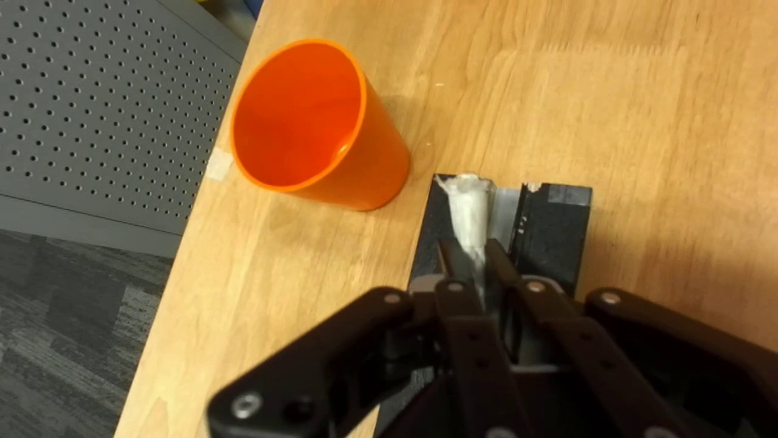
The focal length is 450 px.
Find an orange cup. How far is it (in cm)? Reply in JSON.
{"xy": [320, 149], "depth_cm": 28.3}
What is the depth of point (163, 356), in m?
0.321
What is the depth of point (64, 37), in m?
0.696
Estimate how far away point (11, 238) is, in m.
1.696
